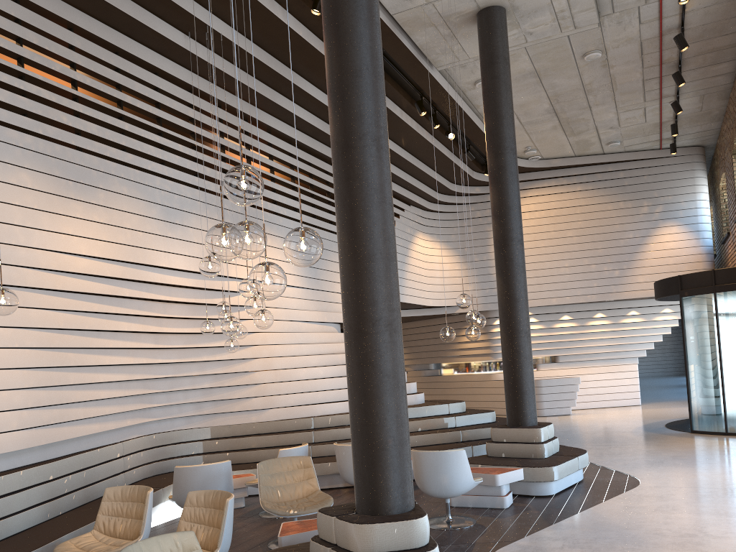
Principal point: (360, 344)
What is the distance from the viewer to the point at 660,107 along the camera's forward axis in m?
12.2

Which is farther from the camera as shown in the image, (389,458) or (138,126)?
(138,126)

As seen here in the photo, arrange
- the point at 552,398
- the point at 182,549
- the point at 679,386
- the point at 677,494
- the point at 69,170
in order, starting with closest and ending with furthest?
the point at 182,549
the point at 69,170
the point at 677,494
the point at 552,398
the point at 679,386

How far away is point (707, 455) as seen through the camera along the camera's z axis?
29.2 feet

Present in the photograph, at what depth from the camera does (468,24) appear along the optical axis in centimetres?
838

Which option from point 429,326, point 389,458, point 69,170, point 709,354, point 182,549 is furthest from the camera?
point 429,326

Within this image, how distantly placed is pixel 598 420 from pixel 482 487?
26.4 feet

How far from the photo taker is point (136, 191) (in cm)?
691

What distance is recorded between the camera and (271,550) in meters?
4.52

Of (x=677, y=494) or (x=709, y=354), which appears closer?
(x=677, y=494)

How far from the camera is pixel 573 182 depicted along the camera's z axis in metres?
15.3

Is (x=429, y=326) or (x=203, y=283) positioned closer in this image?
(x=203, y=283)

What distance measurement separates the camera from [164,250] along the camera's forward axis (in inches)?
285

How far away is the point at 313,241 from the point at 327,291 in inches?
325

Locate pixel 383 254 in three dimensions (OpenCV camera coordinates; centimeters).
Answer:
(14, -55, 392)

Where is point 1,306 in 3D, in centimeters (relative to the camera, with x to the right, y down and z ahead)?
(-208, -22, 366)

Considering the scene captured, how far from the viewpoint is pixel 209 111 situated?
27.3 feet

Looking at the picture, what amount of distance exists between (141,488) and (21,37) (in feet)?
14.1

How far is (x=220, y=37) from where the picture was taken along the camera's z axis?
7496mm

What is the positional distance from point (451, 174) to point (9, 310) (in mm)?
12088

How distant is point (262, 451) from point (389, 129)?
247 inches

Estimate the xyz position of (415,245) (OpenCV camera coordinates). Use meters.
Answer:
(1.29, -2.33, 14.87)

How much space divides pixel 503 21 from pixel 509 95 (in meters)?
0.94
